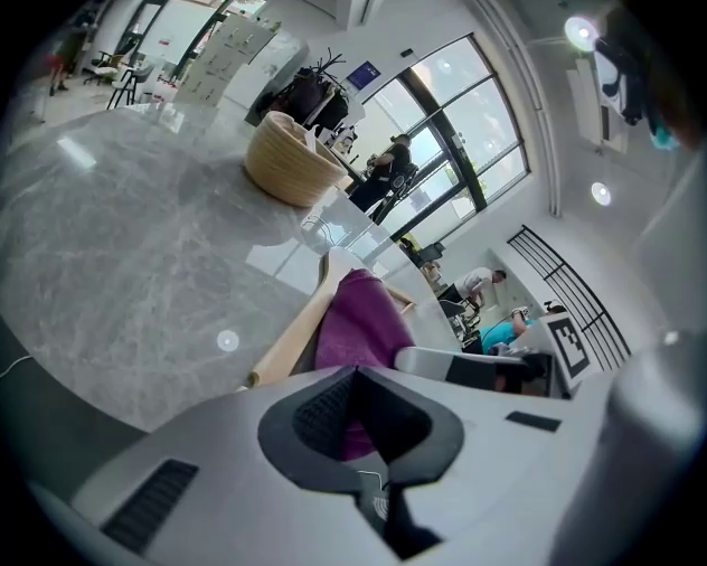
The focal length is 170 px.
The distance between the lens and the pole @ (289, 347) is 118 millimeters.
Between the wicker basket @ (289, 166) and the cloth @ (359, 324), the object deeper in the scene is the wicker basket.
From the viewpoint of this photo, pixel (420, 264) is 3427 millimeters away.
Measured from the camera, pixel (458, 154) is 2665 millimeters away.
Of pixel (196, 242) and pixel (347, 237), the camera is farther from pixel (347, 237).
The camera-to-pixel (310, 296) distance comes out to 178 millimeters.
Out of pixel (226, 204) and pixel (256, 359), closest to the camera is pixel (256, 359).
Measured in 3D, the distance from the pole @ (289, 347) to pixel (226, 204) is 171 millimeters.
